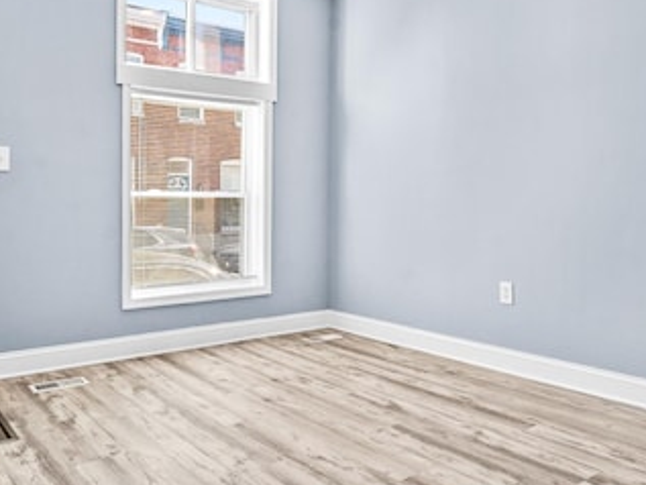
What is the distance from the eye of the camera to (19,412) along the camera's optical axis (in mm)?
3190

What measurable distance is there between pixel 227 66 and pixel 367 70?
3.75 ft

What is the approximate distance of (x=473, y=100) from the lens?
4.24m

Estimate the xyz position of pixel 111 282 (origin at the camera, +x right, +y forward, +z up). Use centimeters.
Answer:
(-146, 420, -27)

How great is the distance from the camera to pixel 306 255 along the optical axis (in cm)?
536

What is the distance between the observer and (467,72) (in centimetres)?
427

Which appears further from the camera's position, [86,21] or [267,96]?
[267,96]

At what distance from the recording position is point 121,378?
384 cm

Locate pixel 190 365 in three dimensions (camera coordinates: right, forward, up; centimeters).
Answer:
(-89, 415, -82)

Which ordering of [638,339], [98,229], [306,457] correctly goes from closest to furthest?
1. [306,457]
2. [638,339]
3. [98,229]

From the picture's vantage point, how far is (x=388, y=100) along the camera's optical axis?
487 cm

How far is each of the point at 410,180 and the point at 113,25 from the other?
2401 mm

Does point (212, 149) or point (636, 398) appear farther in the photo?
point (212, 149)

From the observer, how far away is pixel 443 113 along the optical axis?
446cm

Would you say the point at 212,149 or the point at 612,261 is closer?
the point at 612,261

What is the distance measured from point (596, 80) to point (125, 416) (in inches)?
126

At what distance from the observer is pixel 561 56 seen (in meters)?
3.75

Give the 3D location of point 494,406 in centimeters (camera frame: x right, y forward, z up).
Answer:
(91, 345, -88)

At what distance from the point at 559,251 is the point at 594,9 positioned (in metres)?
1.43

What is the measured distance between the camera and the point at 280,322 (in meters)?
5.15

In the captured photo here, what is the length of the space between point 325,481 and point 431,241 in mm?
2414

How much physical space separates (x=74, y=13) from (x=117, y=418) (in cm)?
256

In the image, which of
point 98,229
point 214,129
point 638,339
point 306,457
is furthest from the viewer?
point 214,129
